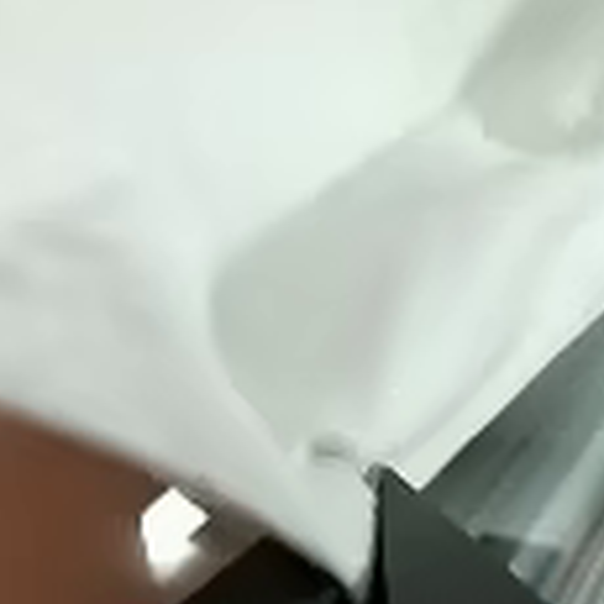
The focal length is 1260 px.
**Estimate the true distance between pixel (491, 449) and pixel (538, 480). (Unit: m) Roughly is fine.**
0.07 meters or so.

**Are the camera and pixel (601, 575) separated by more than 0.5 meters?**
yes

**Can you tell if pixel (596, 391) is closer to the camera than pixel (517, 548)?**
no

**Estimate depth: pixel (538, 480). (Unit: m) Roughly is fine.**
0.72 meters from the camera.

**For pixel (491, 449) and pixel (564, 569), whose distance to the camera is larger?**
The more distant is pixel (564, 569).

